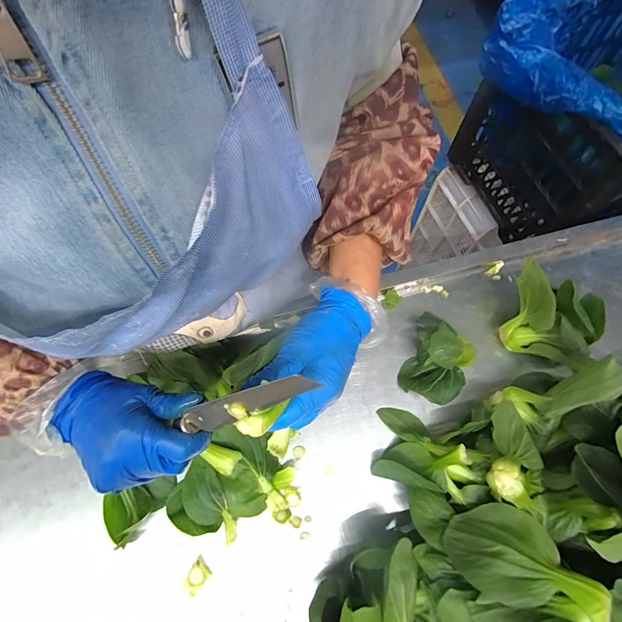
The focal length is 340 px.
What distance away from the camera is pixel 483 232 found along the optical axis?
767 millimetres

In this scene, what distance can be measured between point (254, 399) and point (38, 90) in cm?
18.2

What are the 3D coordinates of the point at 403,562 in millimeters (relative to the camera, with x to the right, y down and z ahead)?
(79, 213, 289)

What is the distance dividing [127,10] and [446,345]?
0.357m

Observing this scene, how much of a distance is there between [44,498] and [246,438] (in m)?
0.228

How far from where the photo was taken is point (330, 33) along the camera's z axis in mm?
176

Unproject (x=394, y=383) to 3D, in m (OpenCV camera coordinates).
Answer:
(0.099, 0.087, 0.408)

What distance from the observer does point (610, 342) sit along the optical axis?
0.411 meters

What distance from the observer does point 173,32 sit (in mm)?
142

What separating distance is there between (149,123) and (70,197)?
2.10 inches

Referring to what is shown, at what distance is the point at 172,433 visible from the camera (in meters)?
0.238

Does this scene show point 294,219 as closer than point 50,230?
No

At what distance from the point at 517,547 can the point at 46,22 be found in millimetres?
408

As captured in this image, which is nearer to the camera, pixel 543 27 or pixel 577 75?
pixel 577 75

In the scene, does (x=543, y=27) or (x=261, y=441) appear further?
(x=543, y=27)

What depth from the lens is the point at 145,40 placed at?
0.140m

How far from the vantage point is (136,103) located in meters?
0.147

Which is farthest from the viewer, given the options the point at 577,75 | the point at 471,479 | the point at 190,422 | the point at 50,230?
the point at 577,75

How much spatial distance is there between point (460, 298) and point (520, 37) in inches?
16.59

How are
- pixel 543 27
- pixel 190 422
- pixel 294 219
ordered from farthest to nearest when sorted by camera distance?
pixel 543 27, pixel 190 422, pixel 294 219

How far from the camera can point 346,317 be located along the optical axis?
0.273 meters

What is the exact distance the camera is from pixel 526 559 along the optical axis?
255 millimetres

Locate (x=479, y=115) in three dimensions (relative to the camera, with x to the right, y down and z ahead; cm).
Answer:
(33.8, -39.2, 68.4)
